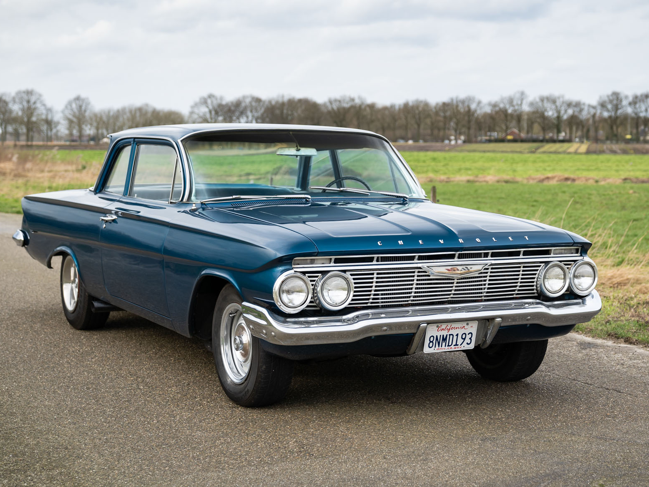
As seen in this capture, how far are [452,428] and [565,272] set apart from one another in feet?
3.78

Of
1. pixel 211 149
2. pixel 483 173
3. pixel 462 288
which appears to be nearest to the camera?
pixel 462 288

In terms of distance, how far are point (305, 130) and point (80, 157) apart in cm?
2391

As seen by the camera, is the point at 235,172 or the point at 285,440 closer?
the point at 285,440

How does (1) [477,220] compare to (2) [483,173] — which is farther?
(2) [483,173]

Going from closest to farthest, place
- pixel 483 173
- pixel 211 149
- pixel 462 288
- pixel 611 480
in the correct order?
pixel 611 480 < pixel 462 288 < pixel 211 149 < pixel 483 173

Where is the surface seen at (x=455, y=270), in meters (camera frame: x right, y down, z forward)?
(0.70, 0.14, 4.04)

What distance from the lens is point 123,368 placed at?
512 cm

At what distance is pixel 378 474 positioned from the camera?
3371mm

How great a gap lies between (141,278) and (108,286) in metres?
0.62

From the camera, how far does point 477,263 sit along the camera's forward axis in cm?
409

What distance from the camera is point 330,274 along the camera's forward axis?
3.79 meters

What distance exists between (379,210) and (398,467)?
5.78ft

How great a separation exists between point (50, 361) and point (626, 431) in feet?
12.2

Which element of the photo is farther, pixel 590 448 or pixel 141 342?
pixel 141 342

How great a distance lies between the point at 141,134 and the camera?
5.65 meters

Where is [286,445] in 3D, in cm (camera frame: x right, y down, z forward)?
(-19, 99, 372)

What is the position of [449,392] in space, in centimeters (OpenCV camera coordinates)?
(77, 92, 467)

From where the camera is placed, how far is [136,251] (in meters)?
5.00

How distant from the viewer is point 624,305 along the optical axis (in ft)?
24.6

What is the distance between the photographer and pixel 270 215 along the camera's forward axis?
4.42m

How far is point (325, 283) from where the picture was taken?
3807 millimetres

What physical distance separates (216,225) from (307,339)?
942 millimetres
